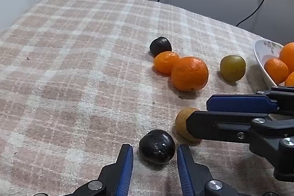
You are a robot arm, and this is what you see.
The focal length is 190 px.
Distance from the plum at pixel (x=157, y=146) to the cloth at pixel (x=36, y=81)?
(A) 219 millimetres
(B) 126 millimetres
Answer: (B) 126 millimetres
What's the minimum gripper opening that fits around the plum at pixel (x=157, y=146)?
(A) 57 millimetres
(B) 24 millimetres
(C) 37 millimetres
Answer: (B) 24 millimetres
Give me the range from the camera to the cloth at pixel (x=36, y=81).
(A) 150 millimetres
(B) 69 millimetres
Answer: (A) 150 millimetres
